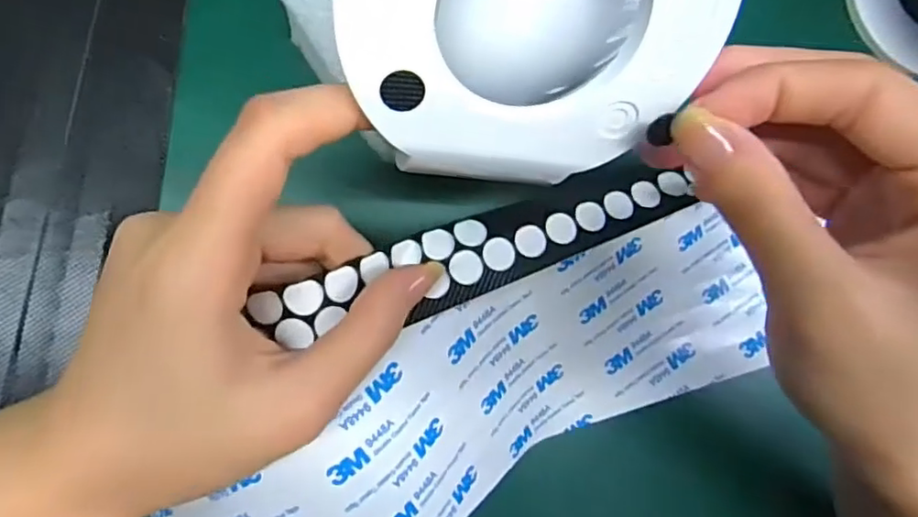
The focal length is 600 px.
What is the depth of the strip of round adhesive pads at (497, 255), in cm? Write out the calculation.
Opposite edges: (266, 331), (689, 179)
Actual span ~ 13.3 cm
Span in the image = sqrt((689 - 266)**2 + (331 - 179)**2) = 449 px
Depth = focal length * actual span / span in the image = 600 * 13.3 / 449 = 17.8 cm
